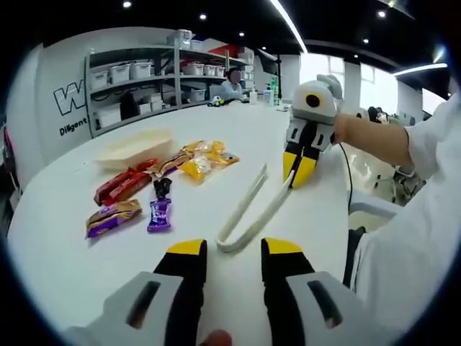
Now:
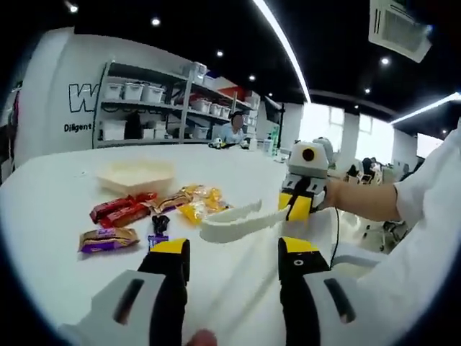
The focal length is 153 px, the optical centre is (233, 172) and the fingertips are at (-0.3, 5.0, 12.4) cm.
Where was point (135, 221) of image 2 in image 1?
[138, 191]
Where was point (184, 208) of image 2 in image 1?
[186, 166]
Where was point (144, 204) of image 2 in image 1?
[145, 172]
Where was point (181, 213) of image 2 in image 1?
[183, 171]
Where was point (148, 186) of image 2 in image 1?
[147, 153]
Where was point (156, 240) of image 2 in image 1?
[158, 205]
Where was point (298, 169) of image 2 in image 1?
[303, 113]
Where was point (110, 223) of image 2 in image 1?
[112, 200]
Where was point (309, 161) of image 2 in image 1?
[314, 107]
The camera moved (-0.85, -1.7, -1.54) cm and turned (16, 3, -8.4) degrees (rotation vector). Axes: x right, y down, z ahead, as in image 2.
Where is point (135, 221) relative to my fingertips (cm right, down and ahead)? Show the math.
Match in image 1: (138, 191)
Lens distortion: too large to triangulate
Estimated depth ≈ 18.5 cm
Right of the camera ≈ -14.7 cm
Down from the camera ≈ 7.3 cm
From the fingertips = (right, down, depth) - fingertips = (-14.7, 7.3, 18.5) - (-0.3, 5.0, 12.4) = (-14.4, 2.3, 6.1) cm
Would closing now pinch that exact spot? no
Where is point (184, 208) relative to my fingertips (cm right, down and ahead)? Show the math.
Match in image 1: (186, 166)
Lens distortion: too large to triangulate
Estimated depth ≈ 22.9 cm
Right of the camera ≈ -7.8 cm
Down from the camera ≈ 5.7 cm
From the fingertips = (right, down, depth) - fingertips = (-7.8, 5.7, 22.9) - (-0.3, 5.0, 12.4) = (-7.5, 0.7, 10.5) cm
Would closing now pinch that exact spot? no
